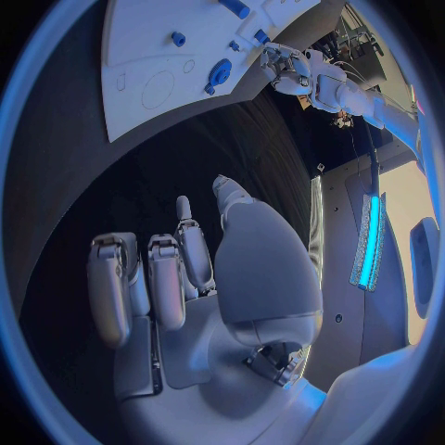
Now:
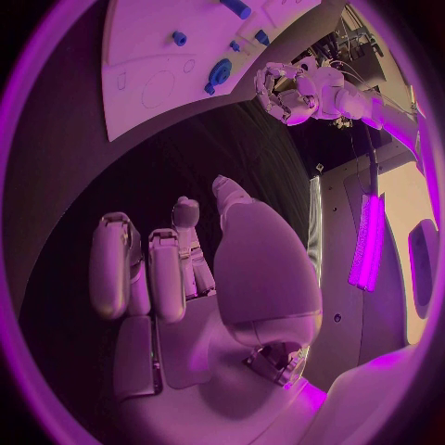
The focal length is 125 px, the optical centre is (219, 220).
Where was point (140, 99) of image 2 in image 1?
[140, 100]
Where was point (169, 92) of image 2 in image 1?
[169, 92]
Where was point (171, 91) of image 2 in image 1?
[172, 91]
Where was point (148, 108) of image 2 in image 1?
[149, 109]
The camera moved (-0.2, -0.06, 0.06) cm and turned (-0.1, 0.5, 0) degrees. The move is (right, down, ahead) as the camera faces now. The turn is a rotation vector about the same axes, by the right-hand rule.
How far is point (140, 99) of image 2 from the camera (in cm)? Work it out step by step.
Same point in image 1: (140, 100)
Lens distortion: too large to triangulate
Depth by eye: about 14.0 cm
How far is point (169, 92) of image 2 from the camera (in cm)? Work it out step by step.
Same point in image 1: (169, 92)
Lens distortion: too large to triangulate
Depth by eye: about 18.0 cm
